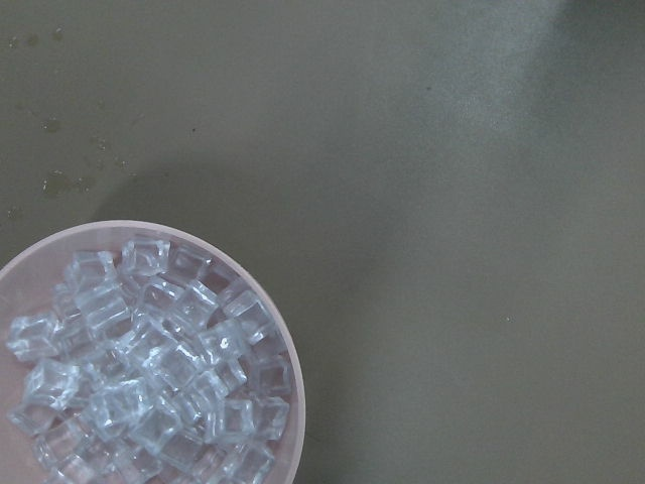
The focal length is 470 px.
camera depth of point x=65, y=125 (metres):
0.356
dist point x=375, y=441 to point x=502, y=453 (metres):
0.089
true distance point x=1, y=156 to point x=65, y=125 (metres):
0.057
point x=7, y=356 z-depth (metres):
0.283
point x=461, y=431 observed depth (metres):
0.329
